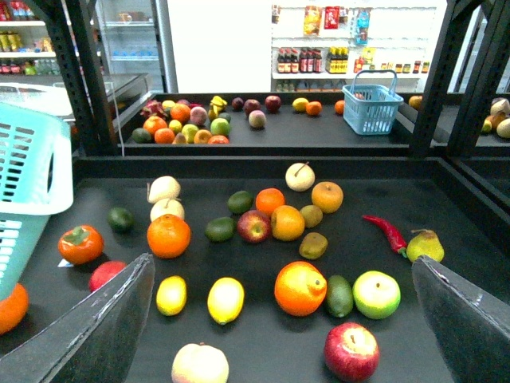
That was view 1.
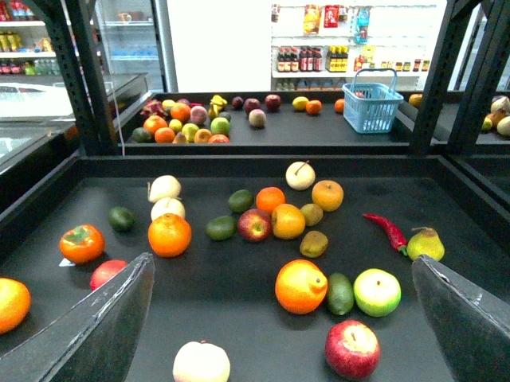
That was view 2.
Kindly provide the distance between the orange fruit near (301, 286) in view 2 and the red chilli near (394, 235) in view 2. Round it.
about 33 cm
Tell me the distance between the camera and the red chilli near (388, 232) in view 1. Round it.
about 77 cm
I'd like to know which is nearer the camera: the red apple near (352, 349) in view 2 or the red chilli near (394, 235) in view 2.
the red apple
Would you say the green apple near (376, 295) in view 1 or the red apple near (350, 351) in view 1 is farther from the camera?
the green apple
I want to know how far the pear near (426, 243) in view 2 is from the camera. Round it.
about 68 cm
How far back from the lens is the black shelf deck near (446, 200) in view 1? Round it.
about 92 cm
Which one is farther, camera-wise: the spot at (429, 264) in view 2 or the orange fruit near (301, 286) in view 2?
the orange fruit near (301, 286) in view 2
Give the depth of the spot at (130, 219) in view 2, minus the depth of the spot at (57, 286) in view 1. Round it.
14 cm
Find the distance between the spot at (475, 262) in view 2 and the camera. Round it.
about 70 cm
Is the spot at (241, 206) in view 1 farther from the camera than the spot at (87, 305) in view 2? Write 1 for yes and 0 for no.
1
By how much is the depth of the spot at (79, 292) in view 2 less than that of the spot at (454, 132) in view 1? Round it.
40 cm
